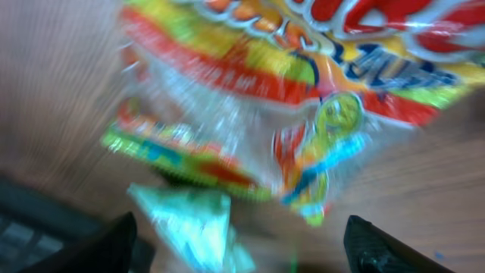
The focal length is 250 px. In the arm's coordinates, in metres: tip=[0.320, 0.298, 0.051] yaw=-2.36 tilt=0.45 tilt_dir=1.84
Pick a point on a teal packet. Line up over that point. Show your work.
Teal packet: pixel (187, 212)
Where the gripper would land: (266, 120)
Gap right in the picture: about -0.045 m
Gap up in the picture: about -0.071 m
Picture right, in the arm's axes = (cos(yaw), sin(yaw)) = (cos(-2.36), sin(-2.36)) = (-0.710, -0.704)
Picture up, in the arm's axes = (-sin(yaw), cos(yaw)) = (0.704, -0.710)
Move = gap right * picture right + gap up * picture up = -0.045 * (-0.710, -0.704) + (-0.071) * (0.704, -0.710) = (-0.018, 0.082) m
New position = tip + move = (0.320, 0.298) + (-0.018, 0.082) = (0.302, 0.380) m
Distance to move = sqrt((-0.018)^2 + 0.082^2) = 0.084 m
Lined up to begin with (within 0.02 m)? 0.084 >= 0.02, so no
